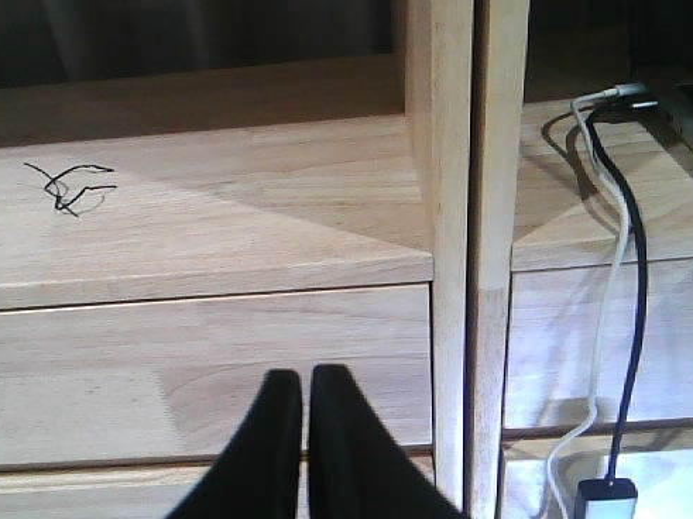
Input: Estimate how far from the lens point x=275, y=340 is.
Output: 406 millimetres.
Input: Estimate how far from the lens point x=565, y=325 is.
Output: 414 millimetres.
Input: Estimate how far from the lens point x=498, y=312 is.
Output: 405 millimetres.
